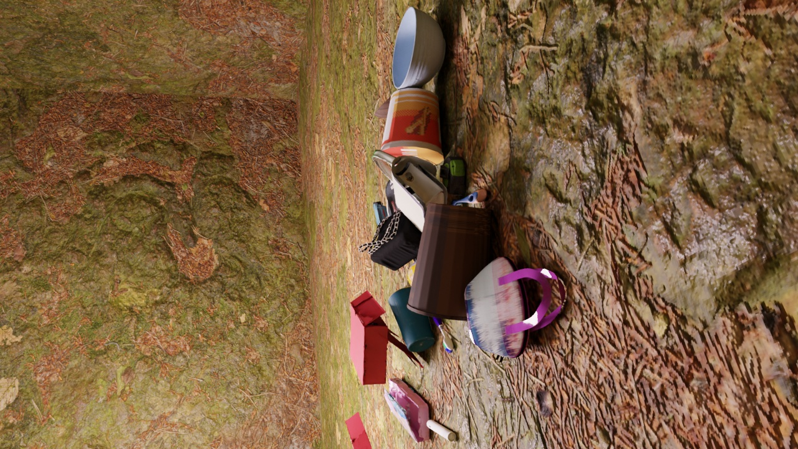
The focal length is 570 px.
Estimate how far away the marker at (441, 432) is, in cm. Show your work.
Edges: (426, 422), (456, 439)
True span across the line of sight ≈ 6.9 cm
Span in pixels = √((456 − 426)² + (439 − 422)²) = 34 px
Depth = focal length × true span ÷ span in pixels = 570 × 6.9 ÷ 34 = 115.7 cm
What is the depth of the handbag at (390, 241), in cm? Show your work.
Edges: (410, 220), (373, 262)
True span across the line of sight ≈ 11.4 cm
Span in pixels = √((410 − 373)² + (262 − 220)²) = 56 px
Depth = focal length × true span ÷ span in pixels = 570 × 11.4 ÷ 56 = 116.0 cm
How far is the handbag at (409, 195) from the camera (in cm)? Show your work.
Edges: (381, 150), (422, 230)
True span across the line of sight ≈ 16.6 cm
Span in pixels = √((422 − 381)² + (230 − 150)²) = 90 px
Depth = focal length × true span ÷ span in pixels = 570 × 16.6 ÷ 90 = 105.1 cm
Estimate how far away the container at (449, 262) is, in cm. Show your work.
Edges: (464, 206), (441, 318)
True span across the line of sight ≈ 18.0 cm
Span in pixels = √((464 − 441)² + (318 − 206)²) = 114 px
Depth = focal length × true span ÷ span in pixels = 570 × 18.0 ÷ 114 = 90.0 cm
